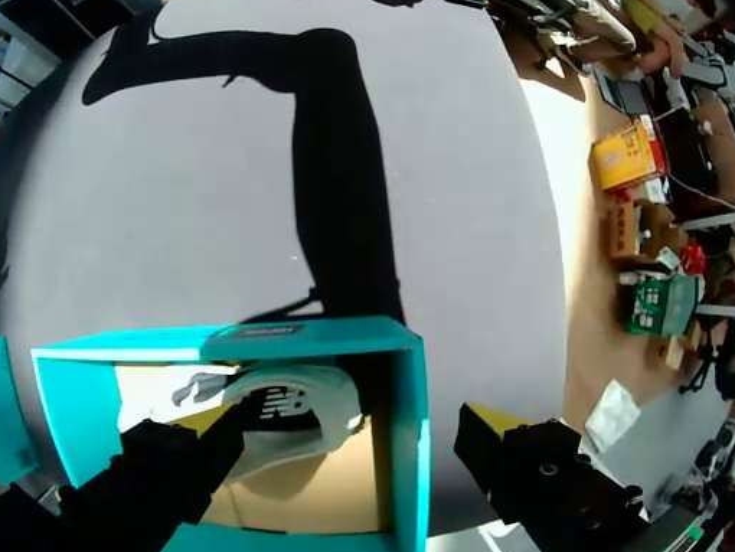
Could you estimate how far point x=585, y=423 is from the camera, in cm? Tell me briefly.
Close to 113.0 cm.
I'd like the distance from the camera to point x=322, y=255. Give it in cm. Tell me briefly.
31.4 cm or so.
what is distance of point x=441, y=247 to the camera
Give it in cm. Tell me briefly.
32.3 cm or so.
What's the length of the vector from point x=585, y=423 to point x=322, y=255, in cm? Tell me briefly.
Just about 161.8 cm.
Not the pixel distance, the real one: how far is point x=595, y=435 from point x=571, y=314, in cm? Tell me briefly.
Close to 74.1 cm.
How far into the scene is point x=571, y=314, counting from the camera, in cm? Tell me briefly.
Its depth is about 112.6 cm.
